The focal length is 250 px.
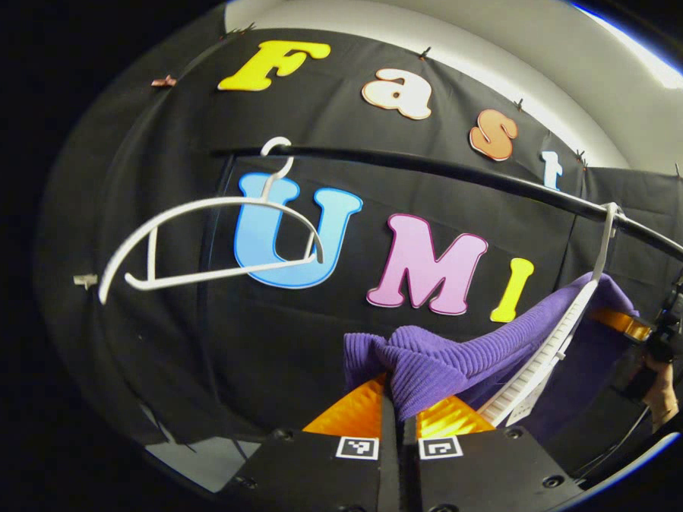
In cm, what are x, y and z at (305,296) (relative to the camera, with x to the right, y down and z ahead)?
(-9.1, 11.3, 59.4)

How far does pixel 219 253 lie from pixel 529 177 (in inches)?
42.02

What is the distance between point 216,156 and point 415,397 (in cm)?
44.8

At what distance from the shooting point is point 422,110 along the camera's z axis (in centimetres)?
60.1

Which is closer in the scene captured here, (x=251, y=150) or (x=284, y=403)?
(x=251, y=150)

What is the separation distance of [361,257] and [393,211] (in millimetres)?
162

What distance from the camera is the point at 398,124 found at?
0.598 m

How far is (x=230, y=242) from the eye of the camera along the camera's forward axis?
0.589 metres

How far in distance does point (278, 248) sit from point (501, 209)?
70.9cm

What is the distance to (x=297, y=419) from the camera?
0.604 m

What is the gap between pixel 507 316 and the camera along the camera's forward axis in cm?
71.5

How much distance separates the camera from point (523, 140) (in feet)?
2.140

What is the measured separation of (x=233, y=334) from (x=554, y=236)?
1.203 meters

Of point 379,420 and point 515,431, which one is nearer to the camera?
point 515,431

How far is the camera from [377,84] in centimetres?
57.1

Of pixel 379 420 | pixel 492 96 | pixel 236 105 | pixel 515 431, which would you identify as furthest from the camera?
pixel 492 96

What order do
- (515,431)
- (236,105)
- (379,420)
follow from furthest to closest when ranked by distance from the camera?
(236,105) > (379,420) > (515,431)

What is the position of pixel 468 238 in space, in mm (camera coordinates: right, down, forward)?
(377, -61, 654)

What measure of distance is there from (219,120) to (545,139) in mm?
1234

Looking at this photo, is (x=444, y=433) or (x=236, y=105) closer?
(x=444, y=433)

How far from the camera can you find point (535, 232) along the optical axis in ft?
2.271

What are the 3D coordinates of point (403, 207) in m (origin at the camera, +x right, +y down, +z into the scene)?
(0.161, -0.148, 0.622)

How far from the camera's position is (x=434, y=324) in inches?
26.32
